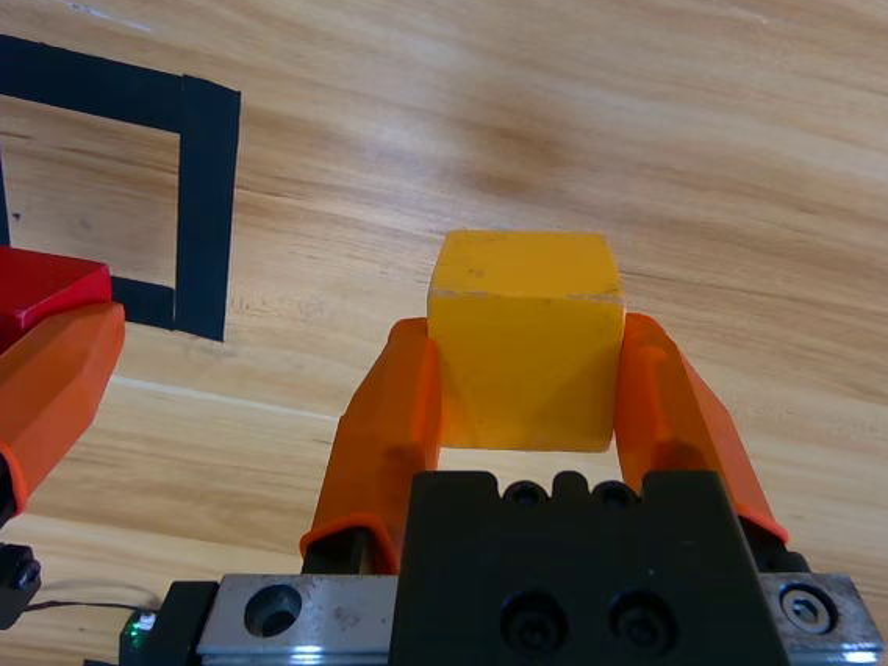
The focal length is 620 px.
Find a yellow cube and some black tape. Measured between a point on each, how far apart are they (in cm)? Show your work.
Yellow cube: at (526, 313), depth ~ 12.6 cm
Black tape: at (199, 110), depth ~ 21.2 cm
Gap in the image plane ~ 13.0 cm
Depth gap = 21.2 - 12.6 = 8.6 cm
Straight-line distance = sqrt(gap in the image plane**2 + depth gap**2) = sqrt(13.0**2 + 8.6**2) = 15.6 cm
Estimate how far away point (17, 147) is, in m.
0.216
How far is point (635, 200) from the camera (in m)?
0.230
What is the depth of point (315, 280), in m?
0.242
